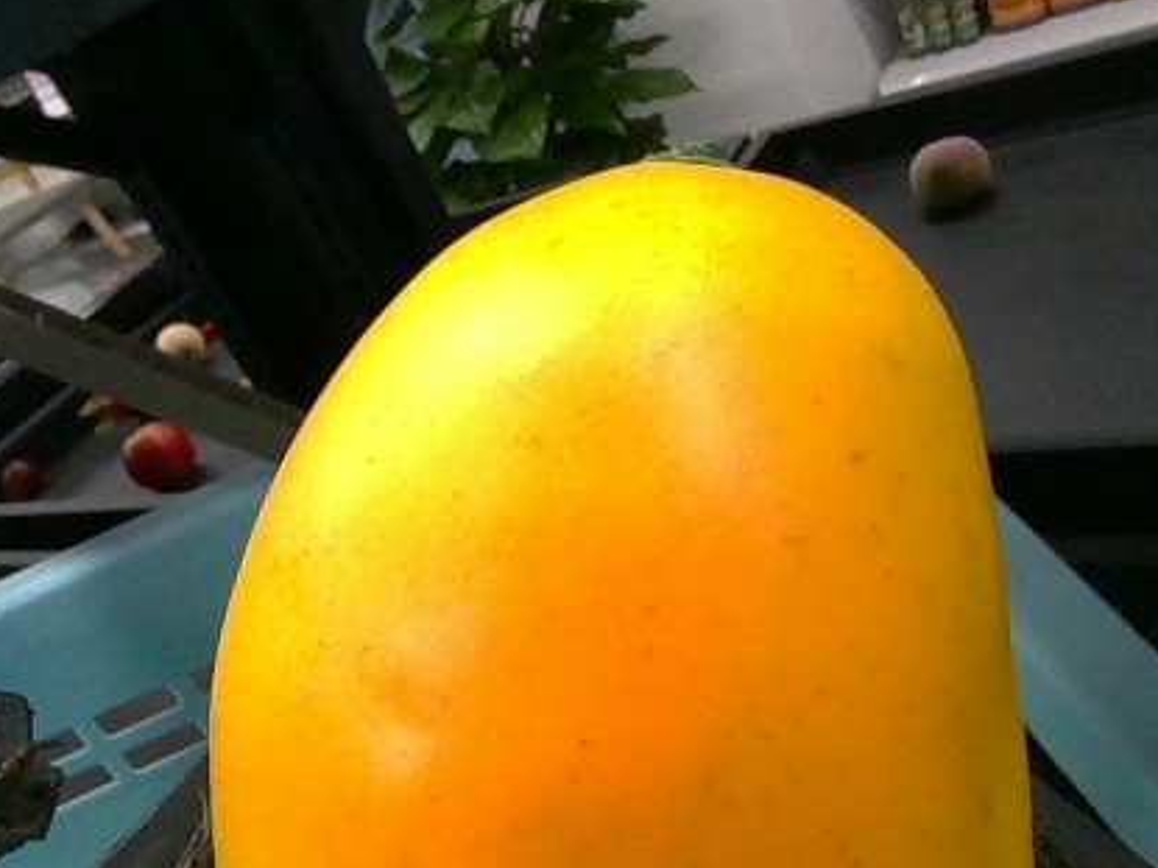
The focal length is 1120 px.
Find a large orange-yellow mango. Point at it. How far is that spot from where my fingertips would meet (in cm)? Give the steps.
Where the fingertips would meet: pixel (605, 779), depth ≈ 10.0 cm
Large orange-yellow mango: pixel (629, 713), depth ≈ 6.4 cm
Ahead = object depth - fingertip depth = 6.4 - 10.0 = -3.6 cm
Right of the fingertips ≈ -0.2 cm
Down from the fingertips ≈ -1.2 cm
Total distance = √(ahead² + right² + down²) = √((-3.6)² + (-0.2)² + (-1.2)²) = 3.8 cm
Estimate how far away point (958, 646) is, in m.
0.069
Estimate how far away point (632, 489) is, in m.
0.065
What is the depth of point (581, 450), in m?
0.066
